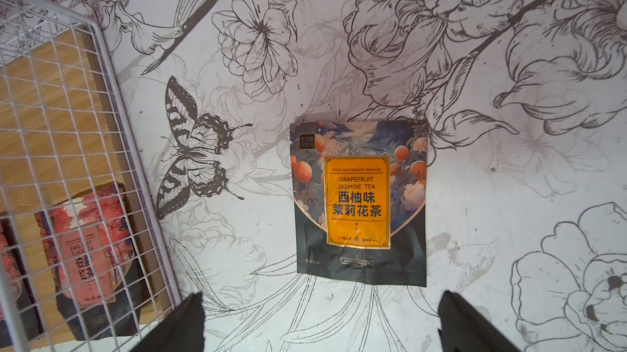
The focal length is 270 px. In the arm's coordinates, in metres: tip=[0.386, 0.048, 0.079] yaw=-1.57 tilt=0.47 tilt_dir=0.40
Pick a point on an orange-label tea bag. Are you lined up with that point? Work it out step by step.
Orange-label tea bag: pixel (356, 175)
Going straight down, the gripper lands at: (344, 244)
Offset right in the picture ≈ 0.007 m
Offset up in the picture ≈ 0.040 m
Picture right, in the arm's axes = (cos(yaw), sin(yaw)) = (cos(-1.57), sin(-1.57)) = (0.001, -1.000)
Picture up, in the arm's axes = (-sin(yaw), cos(yaw)) = (1.000, 0.001)
Move = offset right * picture right + offset up * picture up = 0.007 * (0.001, -1.000) + 0.040 * (1.000, 0.001) = (0.040, -0.007) m
New position = tip + move = (0.386, 0.048) + (0.040, -0.007) = (0.426, 0.041) m
Distance to move = sqrt(0.040^2 + (-0.007)^2) = 0.041 m
Lined up (within 0.02 m)? 0.041 >= 0.02, so no
